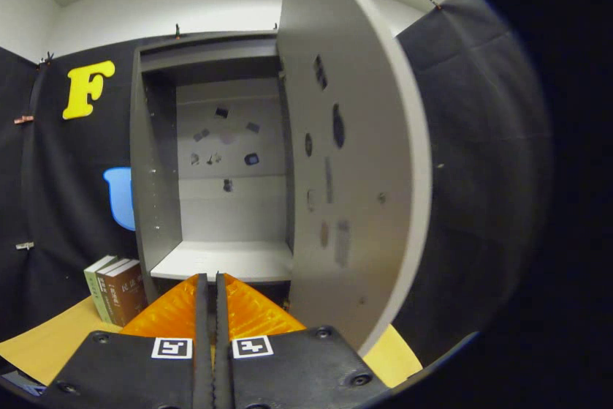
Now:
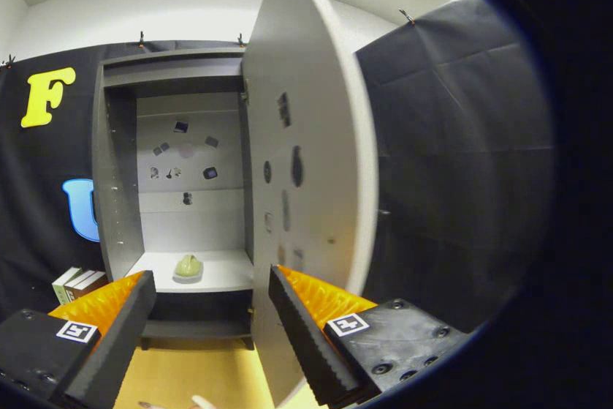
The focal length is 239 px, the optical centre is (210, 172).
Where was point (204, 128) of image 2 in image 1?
[245, 114]
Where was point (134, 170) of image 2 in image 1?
[174, 156]
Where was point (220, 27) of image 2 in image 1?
[252, 18]
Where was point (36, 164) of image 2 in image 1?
[77, 155]
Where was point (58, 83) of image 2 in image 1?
[98, 76]
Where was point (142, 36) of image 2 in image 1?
[177, 29]
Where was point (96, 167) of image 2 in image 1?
[133, 150]
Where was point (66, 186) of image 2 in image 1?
[106, 175]
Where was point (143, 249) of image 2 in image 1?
[181, 237]
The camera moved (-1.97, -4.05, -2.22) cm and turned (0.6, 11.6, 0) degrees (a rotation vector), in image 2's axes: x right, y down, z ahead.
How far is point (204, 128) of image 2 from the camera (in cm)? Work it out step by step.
Match in image 1: (245, 114)
Lens distortion: too large to triangulate
Depth ≈ 77.8 cm
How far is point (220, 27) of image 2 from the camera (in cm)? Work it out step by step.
Match in image 1: (252, 18)
Lens distortion: too large to triangulate
Depth ≈ 97.5 cm
